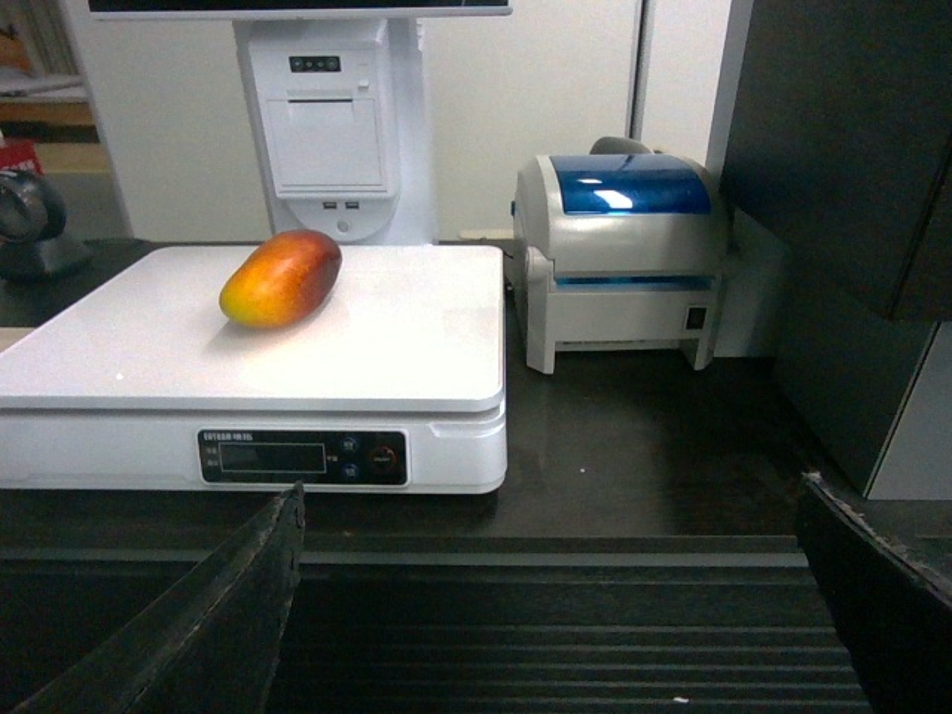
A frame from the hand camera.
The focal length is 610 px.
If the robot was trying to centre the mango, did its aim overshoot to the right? Yes
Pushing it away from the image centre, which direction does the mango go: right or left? Left
